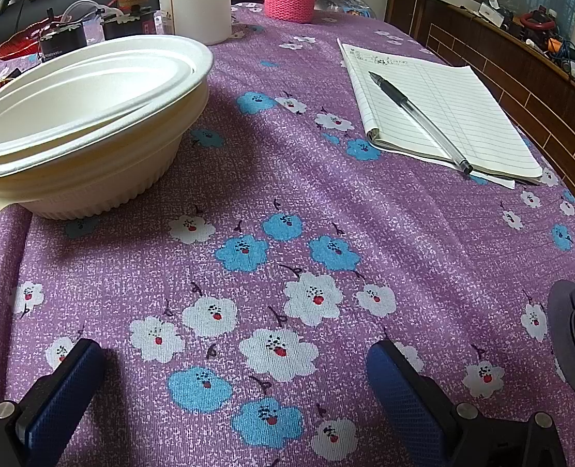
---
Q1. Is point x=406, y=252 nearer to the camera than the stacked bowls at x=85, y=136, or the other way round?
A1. That's the stacked bowls at x=85, y=136.

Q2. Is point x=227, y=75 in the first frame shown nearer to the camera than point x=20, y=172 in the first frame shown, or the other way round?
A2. Should be point x=20, y=172 in the first frame shown.

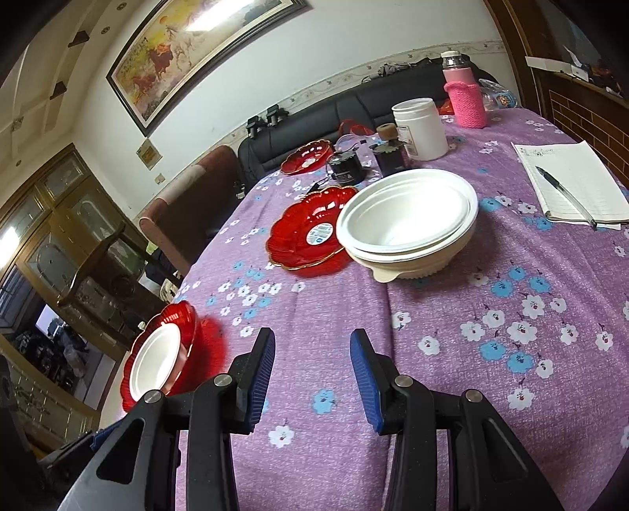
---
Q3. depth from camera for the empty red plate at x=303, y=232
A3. 38.1 centimeters or so.

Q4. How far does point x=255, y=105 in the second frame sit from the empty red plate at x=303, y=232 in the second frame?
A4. Approximately 165.5 centimeters.

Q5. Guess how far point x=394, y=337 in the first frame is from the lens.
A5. It's roughly 12.1 centimeters from the lens.

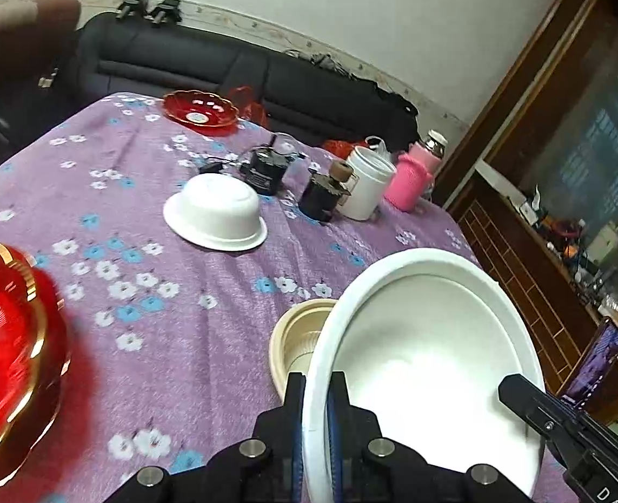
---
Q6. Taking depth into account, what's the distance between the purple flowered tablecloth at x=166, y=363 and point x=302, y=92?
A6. Somewhere around 144.7 centimeters.

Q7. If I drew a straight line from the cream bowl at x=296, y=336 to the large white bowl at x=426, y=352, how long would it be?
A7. The distance is about 14.7 centimeters.

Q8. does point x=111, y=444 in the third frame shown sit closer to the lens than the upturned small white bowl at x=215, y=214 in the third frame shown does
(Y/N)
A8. Y

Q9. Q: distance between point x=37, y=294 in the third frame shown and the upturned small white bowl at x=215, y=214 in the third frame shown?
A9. They're about 21.6 centimeters apart.

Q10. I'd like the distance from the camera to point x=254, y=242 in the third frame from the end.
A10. Approximately 14.3 centimeters.

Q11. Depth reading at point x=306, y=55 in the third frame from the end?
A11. About 30.8 centimeters from the camera.

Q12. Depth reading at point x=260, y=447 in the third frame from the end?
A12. I'd say 8.9 centimeters.

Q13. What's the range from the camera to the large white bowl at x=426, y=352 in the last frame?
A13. Approximately 16.3 centimeters.

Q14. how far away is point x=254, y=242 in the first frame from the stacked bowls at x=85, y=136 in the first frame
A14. My estimate is 8.4 centimeters.

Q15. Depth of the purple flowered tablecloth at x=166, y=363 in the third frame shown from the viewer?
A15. About 24.0 centimeters.

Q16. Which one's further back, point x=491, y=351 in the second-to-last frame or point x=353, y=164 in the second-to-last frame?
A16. Point x=353, y=164 in the second-to-last frame is the more distant one.

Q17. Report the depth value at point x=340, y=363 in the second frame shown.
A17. I'd say 20.8 centimeters.

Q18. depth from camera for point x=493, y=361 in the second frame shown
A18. That's 13.7 centimeters.

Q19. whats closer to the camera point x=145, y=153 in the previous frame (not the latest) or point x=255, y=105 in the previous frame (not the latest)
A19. Point x=255, y=105 in the previous frame (not the latest) is nearer.

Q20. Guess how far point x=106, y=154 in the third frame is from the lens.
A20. The depth is 40.9 centimeters.

